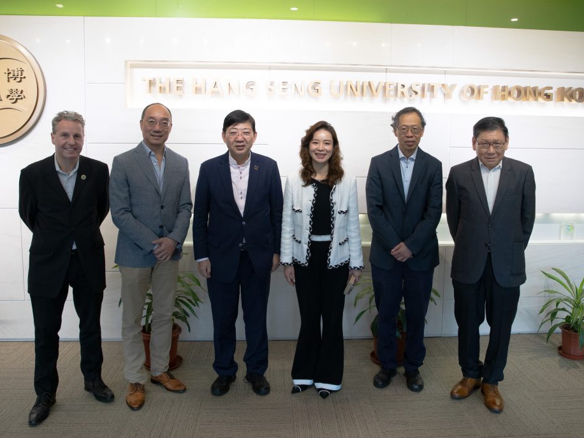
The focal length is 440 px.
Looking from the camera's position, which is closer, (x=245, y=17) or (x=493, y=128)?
(x=493, y=128)

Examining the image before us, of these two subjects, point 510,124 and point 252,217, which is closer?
point 252,217

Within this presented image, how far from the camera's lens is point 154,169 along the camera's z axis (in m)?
2.86

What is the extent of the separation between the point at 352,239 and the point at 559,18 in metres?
2.99

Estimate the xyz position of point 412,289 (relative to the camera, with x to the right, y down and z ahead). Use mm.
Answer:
(828, 483, 3068)

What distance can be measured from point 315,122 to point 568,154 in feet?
7.54

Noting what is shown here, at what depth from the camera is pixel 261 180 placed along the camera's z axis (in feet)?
9.44

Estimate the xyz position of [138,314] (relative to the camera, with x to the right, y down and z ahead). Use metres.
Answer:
(-1.02, 0.63, 2.94)

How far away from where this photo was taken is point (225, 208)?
2.83m

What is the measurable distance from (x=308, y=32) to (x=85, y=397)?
3217 mm

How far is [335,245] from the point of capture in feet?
9.31

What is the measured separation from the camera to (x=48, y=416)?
2.73m

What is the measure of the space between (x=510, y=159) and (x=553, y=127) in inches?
59.2

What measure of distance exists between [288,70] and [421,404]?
9.11 ft

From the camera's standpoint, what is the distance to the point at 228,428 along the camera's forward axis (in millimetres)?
2641

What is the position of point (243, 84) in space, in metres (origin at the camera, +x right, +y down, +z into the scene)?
(-0.41, -1.15, 3.78)

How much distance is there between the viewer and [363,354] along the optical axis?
369cm

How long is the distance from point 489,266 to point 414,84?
179cm

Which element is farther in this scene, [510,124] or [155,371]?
[510,124]

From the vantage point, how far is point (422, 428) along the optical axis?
2.67m

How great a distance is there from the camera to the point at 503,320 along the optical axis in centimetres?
289
